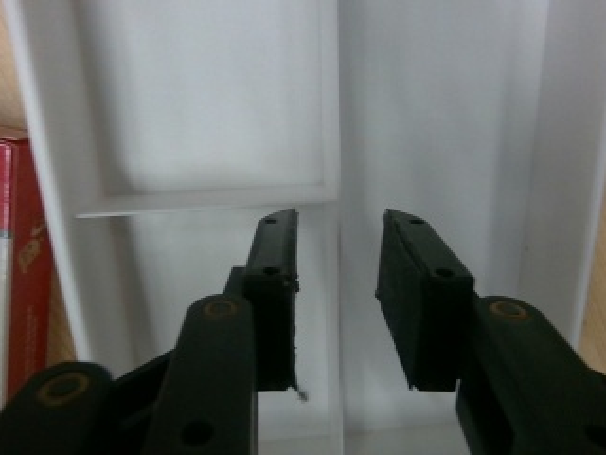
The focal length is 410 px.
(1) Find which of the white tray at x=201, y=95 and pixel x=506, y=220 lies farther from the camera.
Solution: Pixel x=506, y=220 lies farther out.
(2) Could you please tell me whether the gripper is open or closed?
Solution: It's open.
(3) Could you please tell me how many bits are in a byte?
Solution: Eight bits.
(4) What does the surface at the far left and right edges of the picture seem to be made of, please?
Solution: Wood, or something wood-like.
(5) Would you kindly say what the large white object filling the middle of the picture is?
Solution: A tray with compartments.
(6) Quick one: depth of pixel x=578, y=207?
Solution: Somewhere near 5.6 in.
